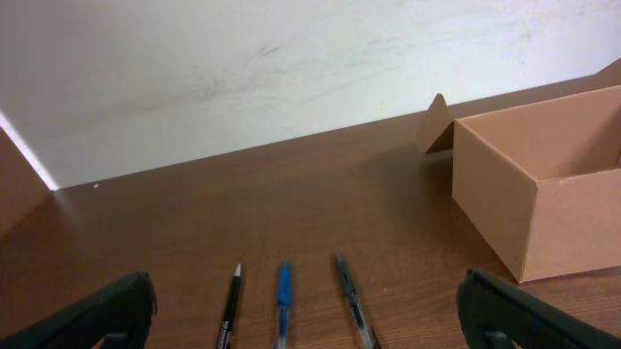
Does the camera see the point at (34, 216) from a shorter distance than the point at (269, 214)?
(A) Yes (B) No
(B) No
In this image, is the point at (400, 115) over 50 in away from the camera?
(A) No (B) Yes
(A) No
Quick one: the point at (538, 150) nearer the lens than the point at (369, 108)?
(A) Yes (B) No
(A) Yes
Which is closer to the camera if you compare the point at (243, 297) and the point at (353, 202)?
(A) the point at (353, 202) (B) the point at (243, 297)
(B) the point at (243, 297)
Find the distance between the point at (269, 214) and the point at (400, 115).
(A) 14 in (B) 9 in
(A) 14 in
